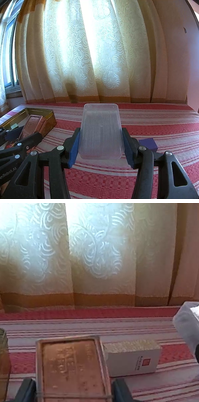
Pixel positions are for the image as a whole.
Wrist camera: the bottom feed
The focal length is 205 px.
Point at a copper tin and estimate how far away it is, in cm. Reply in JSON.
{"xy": [76, 398], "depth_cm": 10.6}
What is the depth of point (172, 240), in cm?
41.8
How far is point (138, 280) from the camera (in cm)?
47.6
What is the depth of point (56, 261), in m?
0.403
